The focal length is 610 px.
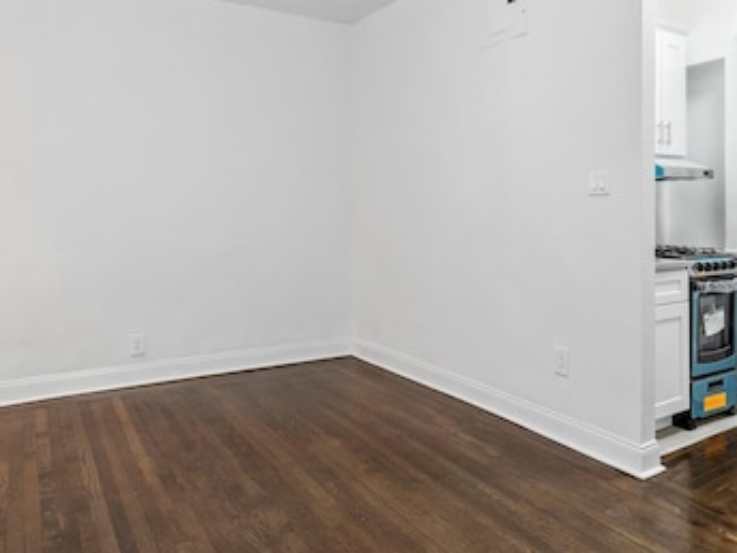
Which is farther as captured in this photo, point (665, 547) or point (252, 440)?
point (252, 440)

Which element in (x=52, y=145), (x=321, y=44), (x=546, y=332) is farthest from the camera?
(x=321, y=44)

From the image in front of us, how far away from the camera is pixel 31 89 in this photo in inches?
146

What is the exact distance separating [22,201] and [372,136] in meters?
2.38

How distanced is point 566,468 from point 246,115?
10.3 ft

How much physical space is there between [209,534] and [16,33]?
10.3 feet

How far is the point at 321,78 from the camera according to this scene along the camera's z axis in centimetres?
468

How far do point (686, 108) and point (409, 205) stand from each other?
6.18ft

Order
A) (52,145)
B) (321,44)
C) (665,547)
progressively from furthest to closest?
(321,44) > (52,145) > (665,547)

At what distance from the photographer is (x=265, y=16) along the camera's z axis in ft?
14.4

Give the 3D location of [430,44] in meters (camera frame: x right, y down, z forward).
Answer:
(0.41, -1.55, 3.89)

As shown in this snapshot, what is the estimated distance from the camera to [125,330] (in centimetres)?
414

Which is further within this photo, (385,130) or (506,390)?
(385,130)

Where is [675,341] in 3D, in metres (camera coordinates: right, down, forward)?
(1.61, 0.32, 3.19)

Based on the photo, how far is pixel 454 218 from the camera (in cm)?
383

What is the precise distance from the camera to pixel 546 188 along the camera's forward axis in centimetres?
315

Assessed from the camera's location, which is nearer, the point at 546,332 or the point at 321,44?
the point at 546,332

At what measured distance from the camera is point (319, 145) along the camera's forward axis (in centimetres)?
472

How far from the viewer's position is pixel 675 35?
350cm

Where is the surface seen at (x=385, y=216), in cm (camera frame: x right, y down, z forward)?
(13, -46, 450)

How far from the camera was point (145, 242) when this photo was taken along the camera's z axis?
4.15 metres

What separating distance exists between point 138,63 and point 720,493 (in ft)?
13.3

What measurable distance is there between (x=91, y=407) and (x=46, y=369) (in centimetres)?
44
